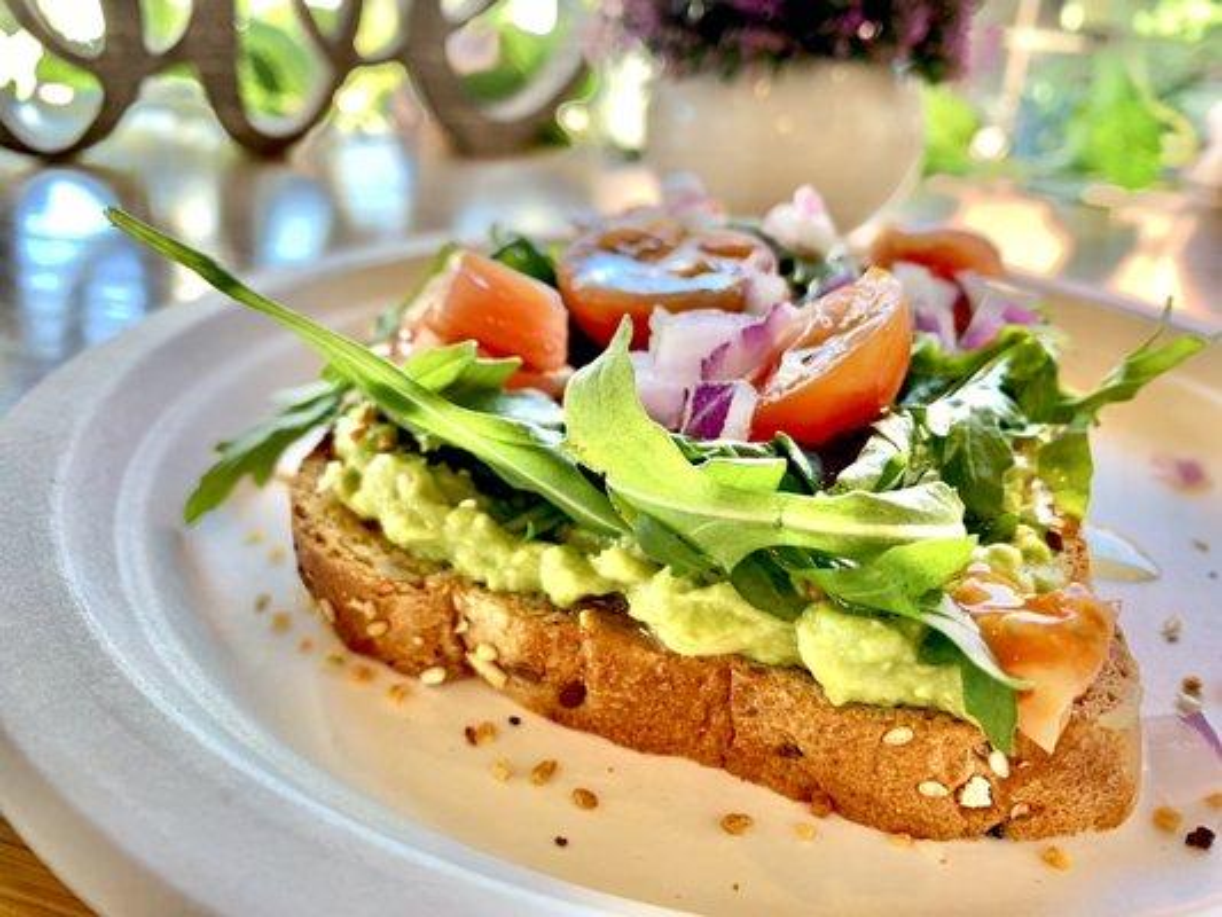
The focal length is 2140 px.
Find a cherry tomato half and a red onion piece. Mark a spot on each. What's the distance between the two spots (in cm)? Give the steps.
Cherry tomato half: pixel (654, 271), depth ≈ 32.0 cm
Red onion piece: pixel (691, 340), depth ≈ 29.4 cm
Difference across the image ≈ 1.3 cm
Depth difference = 32.0 − 29.4 = 2.6 cm
Distance = √(difference across the image² + depth difference²) = √(1.3² + 2.6²) = 2.9 cm
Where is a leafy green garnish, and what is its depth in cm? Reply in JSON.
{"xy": [413, 397], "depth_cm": 27.8}
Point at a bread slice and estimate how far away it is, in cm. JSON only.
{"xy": [718, 700], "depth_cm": 27.4}
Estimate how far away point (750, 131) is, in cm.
44.4
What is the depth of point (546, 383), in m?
0.304
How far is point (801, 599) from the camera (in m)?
0.259
